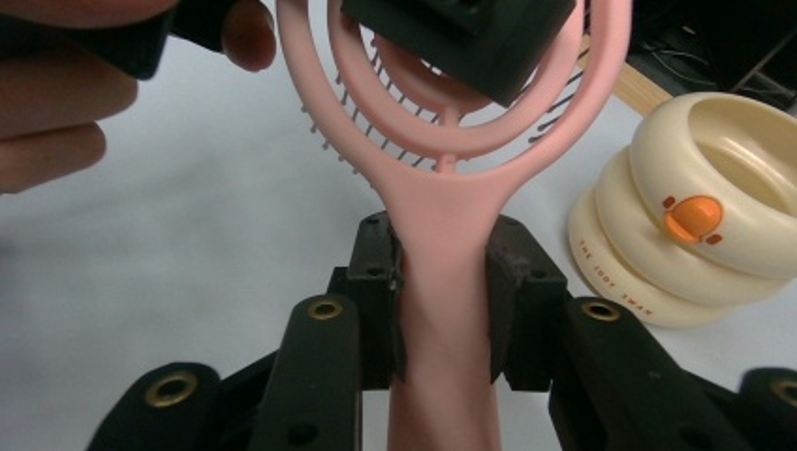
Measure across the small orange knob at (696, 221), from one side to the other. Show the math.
Physical size ≈ 1.7 cm
Edges: (681, 201), (706, 234)
Size in the image = √((706 - 681)² + (234 - 201)²) = 41 px
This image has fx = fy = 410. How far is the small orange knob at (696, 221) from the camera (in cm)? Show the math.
Depth = focal length · physical size / size in the image = 410 · 1.7 / 41 = 17.0 cm
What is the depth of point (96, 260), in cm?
21.0
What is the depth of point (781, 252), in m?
0.167
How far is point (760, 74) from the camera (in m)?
1.569
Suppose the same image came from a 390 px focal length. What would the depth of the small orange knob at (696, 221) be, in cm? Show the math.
Depth = focal length · physical size / size in the image = 390 · 1.7 / 41 = 16.2 cm
